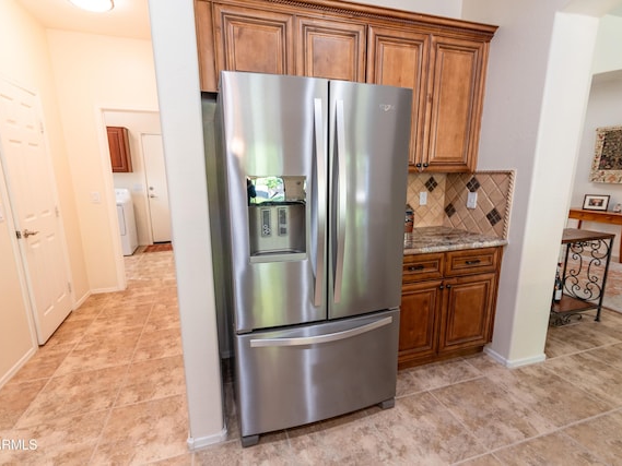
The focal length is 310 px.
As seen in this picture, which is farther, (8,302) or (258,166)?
(8,302)

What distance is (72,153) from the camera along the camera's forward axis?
10.5 ft

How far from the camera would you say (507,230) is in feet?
6.99

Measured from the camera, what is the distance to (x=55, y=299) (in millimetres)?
2771

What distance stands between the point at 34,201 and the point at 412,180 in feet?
10.3

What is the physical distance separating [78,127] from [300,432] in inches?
141

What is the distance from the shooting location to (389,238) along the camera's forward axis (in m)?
1.59

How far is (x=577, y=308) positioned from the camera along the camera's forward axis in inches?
109

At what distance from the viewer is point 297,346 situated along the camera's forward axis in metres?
1.49

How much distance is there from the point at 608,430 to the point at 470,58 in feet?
7.79

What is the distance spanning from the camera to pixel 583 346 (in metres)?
2.49

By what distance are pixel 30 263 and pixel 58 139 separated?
138 centimetres

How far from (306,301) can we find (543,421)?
153cm

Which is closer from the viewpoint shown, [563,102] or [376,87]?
[376,87]

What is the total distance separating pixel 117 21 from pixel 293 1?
217 centimetres

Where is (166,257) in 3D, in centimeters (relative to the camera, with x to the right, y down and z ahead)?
(-238, 40, 503)

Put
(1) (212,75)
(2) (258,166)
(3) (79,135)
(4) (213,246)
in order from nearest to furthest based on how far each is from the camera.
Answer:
(2) (258,166) → (1) (212,75) → (4) (213,246) → (3) (79,135)

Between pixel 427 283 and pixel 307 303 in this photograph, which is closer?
pixel 307 303

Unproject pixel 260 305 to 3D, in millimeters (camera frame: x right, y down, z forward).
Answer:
(-233, 333, 1413)

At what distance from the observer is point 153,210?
574 centimetres

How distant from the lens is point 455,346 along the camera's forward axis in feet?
7.28

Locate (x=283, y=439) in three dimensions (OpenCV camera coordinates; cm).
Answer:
(-15, 111, 164)

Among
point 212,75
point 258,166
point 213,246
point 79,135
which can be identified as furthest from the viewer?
point 79,135
